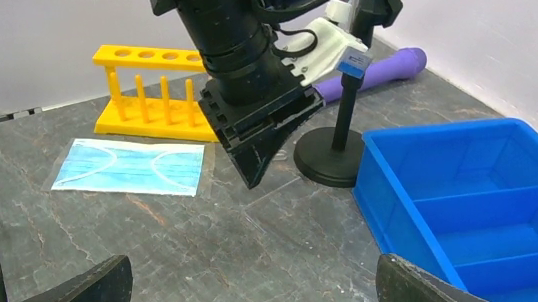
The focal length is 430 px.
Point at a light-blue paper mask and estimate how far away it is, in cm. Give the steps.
Position in the image: (108, 166)
Opposite edges: (63, 164), (201, 170)
Apparent size = √((201 - 63)² + (170 - 164)²) = 138 px
Actual size ≈ 17.4 cm
Depth = focal length × actual size / apparent size = 430 × 17.4 / 138 = 54.2 cm
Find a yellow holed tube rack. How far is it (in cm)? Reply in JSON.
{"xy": [161, 117], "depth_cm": 59.5}
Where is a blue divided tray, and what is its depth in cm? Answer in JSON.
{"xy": [482, 207], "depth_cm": 45.1}
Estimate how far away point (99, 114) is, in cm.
62.1
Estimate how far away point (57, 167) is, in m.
0.539
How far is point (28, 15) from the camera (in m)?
0.609
